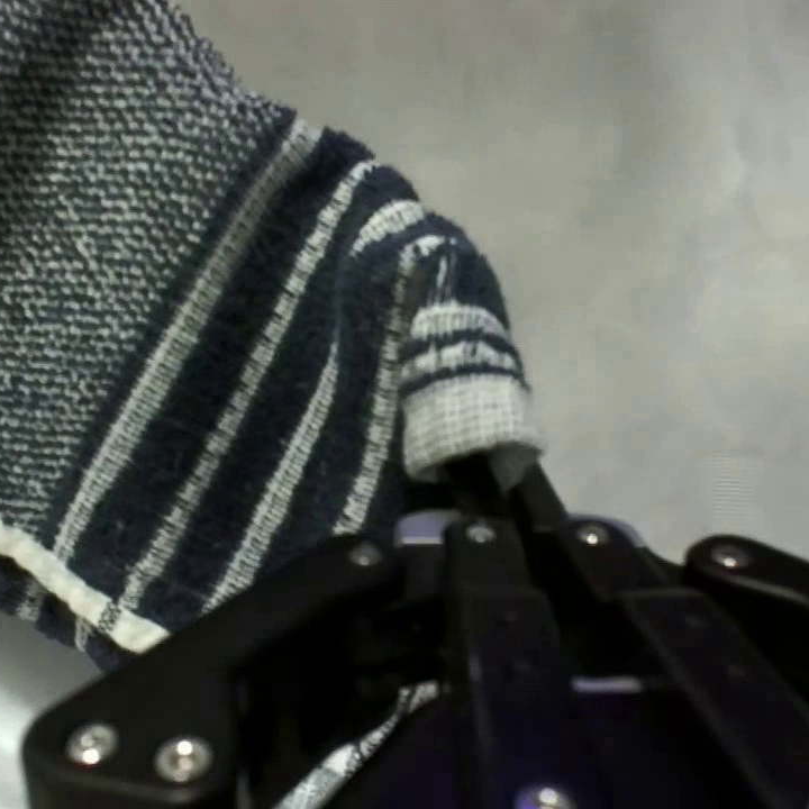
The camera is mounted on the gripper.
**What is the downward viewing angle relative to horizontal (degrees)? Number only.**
68

